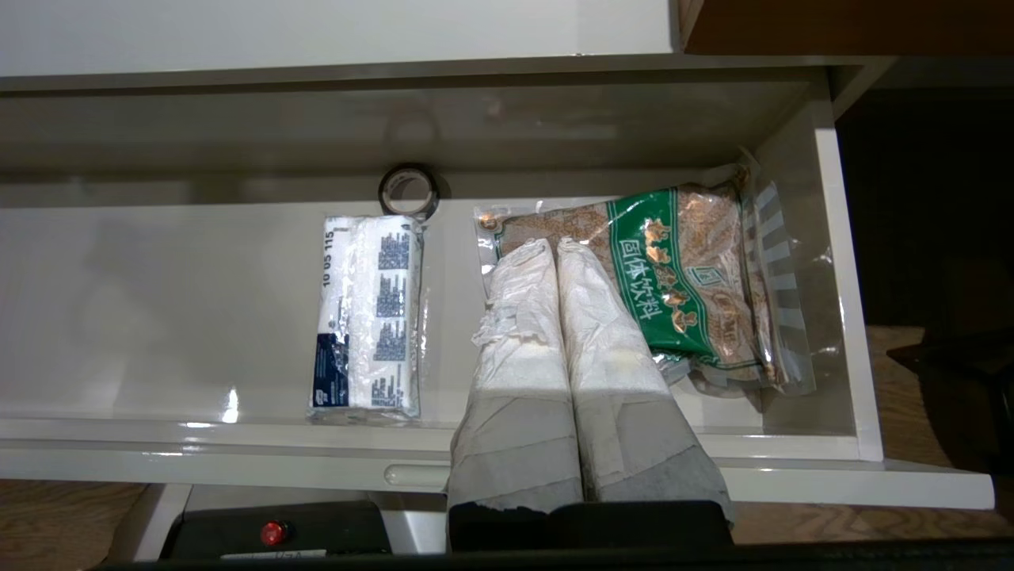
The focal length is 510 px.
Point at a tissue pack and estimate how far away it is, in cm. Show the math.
Position in the image: (369, 318)
Endpoints: (364, 409), (380, 216)
Apparent size = sqrt((380 - 364)^2 + (409 - 216)^2) = 194 px
Actual size: about 17.9 cm
Depth = focal length * actual size / apparent size = 510 * 17.9 / 194 = 47.1 cm
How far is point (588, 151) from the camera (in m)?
0.485
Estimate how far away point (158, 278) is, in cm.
53.8
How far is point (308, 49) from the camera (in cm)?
35.0
